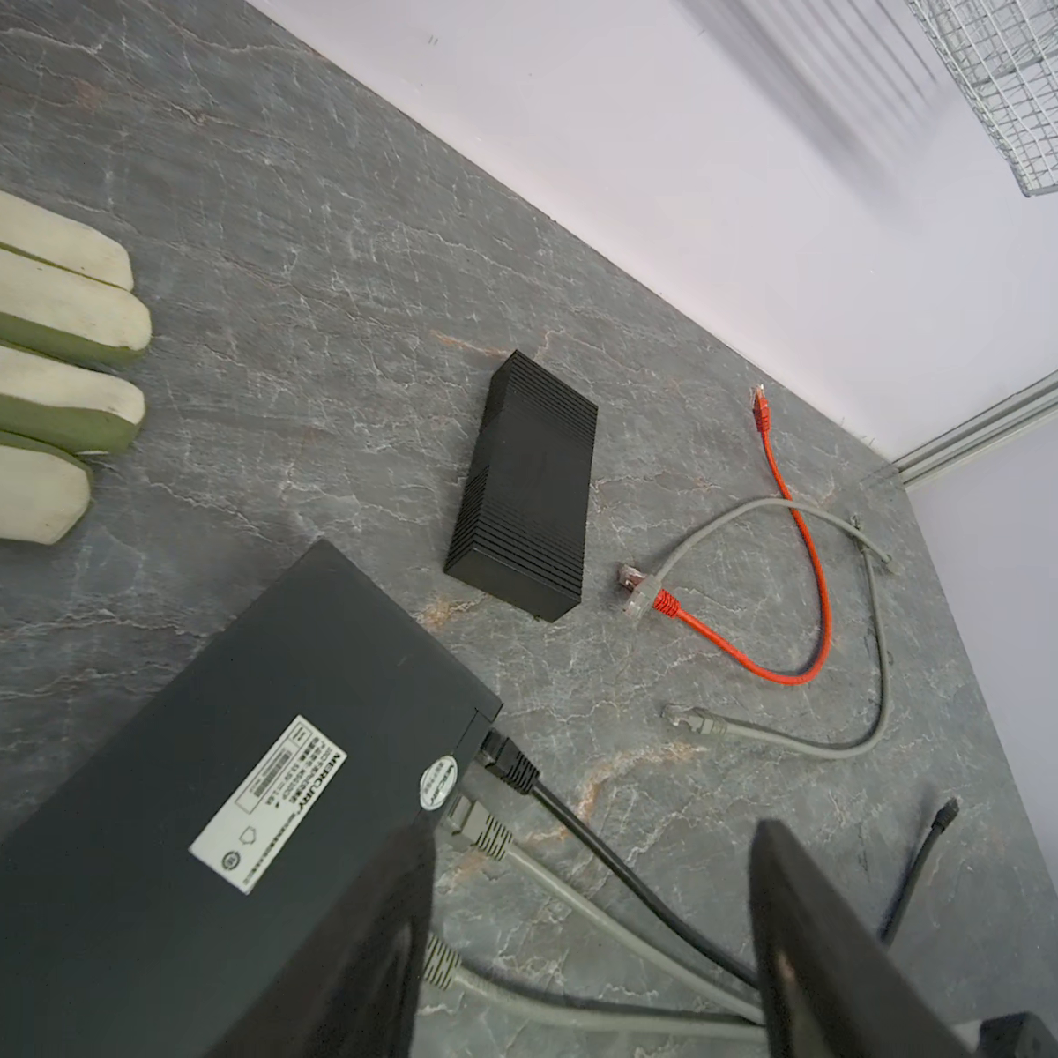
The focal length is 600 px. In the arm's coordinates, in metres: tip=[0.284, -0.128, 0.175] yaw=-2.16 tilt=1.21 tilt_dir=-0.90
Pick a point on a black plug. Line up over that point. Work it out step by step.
Black plug: at (506, 761)
Spot straight below the gripper: (288, 927)
Gap right in the picture: about 0.076 m
Gap up in the picture: about 0.058 m
Picture right, in the arm's axes = (cos(yaw), sin(yaw)) = (cos(-2.16), sin(-2.16)) = (-0.556, -0.831)
Picture up, in the arm's axes = (-sin(yaw), cos(yaw)) = (0.831, -0.556)
Move = gap right * picture right + gap up * picture up = 0.076 * (-0.556, -0.831) + 0.058 * (0.831, -0.556) = (0.006, -0.095) m
Goal = tip + move = (0.284, -0.128) + (0.006, -0.095) = (0.290, -0.223) m
Length of the move = sqrt(0.006^2 + (-0.095)^2) = 0.095 m
Lined up already (within 0.02 m)? 0.095 >= 0.02, so no
